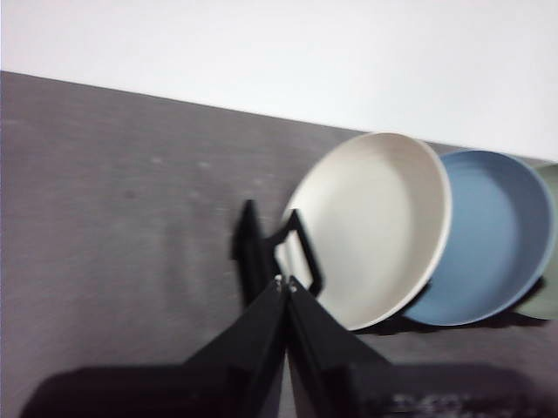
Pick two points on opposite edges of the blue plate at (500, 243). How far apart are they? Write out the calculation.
Actual span ≈ 18.1 cm
Opposite edges: (468, 322), (508, 156)
Span in pixels = √((508 - 468)² + (322 - 156)²) = 171 px
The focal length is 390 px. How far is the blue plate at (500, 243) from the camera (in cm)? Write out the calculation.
Distance = focal length · actual span / span in pixels = 390 · 18.1 / 171 = 41.3 cm
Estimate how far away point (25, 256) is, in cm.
37.8
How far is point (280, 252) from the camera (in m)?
0.451
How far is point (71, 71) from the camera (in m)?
0.636
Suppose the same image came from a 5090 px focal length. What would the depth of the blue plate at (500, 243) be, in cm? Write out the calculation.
Distance = focal length · actual span / span in pixels = 5090 · 18.1 / 171 = 538.8 cm
